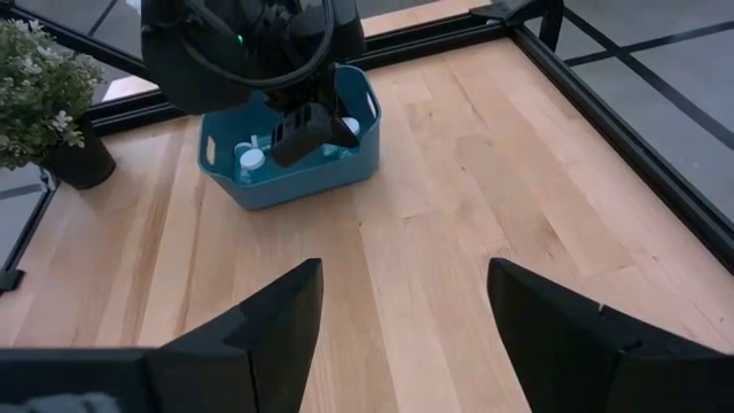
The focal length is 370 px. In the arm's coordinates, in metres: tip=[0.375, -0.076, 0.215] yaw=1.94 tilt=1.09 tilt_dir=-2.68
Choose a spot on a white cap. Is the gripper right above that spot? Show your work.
White cap: at (254, 156)
Spot straight below the gripper: below the picture
Error right in the picture ≈ -0.164 m
Error up in the picture ≈ 0.254 m
Picture right, in the arm's axes = (cos(yaw), sin(yaw)) = (cos(1.94), sin(1.94)) = (-0.361, 0.933)
Picture up, in the arm's axes = (-sin(yaw), cos(yaw)) = (-0.933, -0.361)
Move = error right × picture right + error up × picture up = -0.164 × (-0.361, 0.933) + 0.254 × (-0.933, -0.361) = (-0.178, -0.245) m
New position = tip + move = (0.375, -0.076) + (-0.178, -0.245) = (0.197, -0.321) m
Length of the move = √((-0.178)² + (-0.245)²) = 0.303 m
Lined up (within 0.02 m)? 0.303 ≥ 0.02, so no
